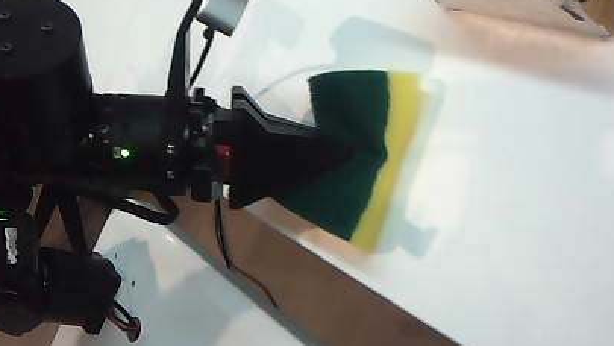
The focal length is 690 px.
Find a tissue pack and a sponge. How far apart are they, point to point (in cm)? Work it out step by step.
Tissue pack: pixel (581, 0), depth ≈ 29.6 cm
Sponge: pixel (366, 110), depth ≈ 41.5 cm
Difference across the image ≈ 7.8 cm
Depth difference = 41.5 − 29.6 = 11.9 cm
Total distance = √(difference across the image² + depth difference²) = √(7.8² + 11.9²) = 14.2 cm
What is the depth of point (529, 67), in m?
0.354
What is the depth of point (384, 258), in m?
0.394
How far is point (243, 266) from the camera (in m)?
1.668
